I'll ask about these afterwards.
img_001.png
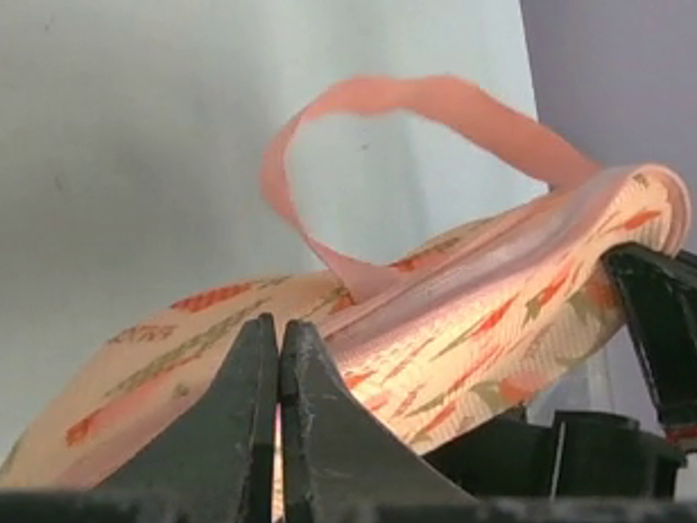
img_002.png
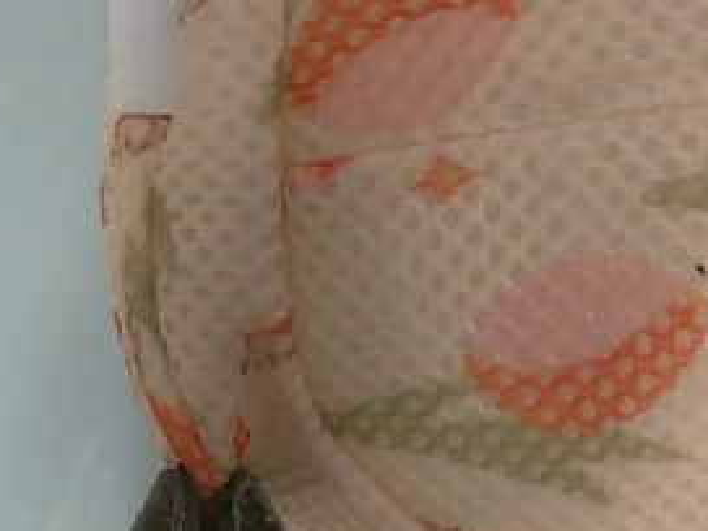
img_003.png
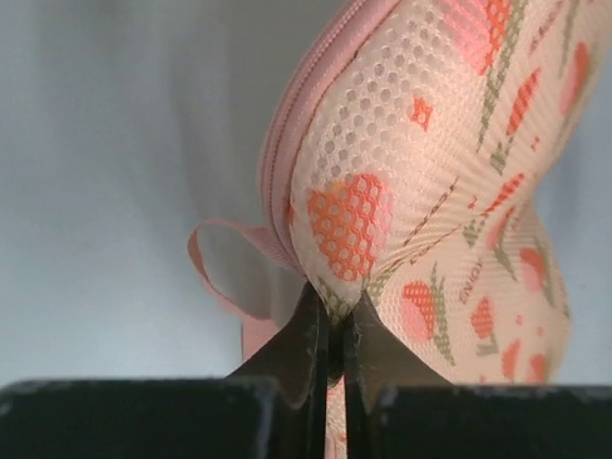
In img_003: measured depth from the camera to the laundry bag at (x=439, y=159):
4.9 inches
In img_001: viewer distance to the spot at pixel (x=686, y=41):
30.1 inches
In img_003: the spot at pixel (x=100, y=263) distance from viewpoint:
8.2 inches
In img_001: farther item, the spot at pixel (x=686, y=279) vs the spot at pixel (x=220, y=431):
The spot at pixel (x=686, y=279)
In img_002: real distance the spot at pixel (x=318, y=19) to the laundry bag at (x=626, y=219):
2.0 inches
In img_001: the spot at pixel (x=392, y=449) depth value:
3.6 inches
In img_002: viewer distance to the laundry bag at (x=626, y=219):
5.8 inches
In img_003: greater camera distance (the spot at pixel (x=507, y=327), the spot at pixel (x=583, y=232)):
The spot at pixel (x=583, y=232)
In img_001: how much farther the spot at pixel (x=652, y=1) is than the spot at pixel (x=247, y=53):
12.2 inches
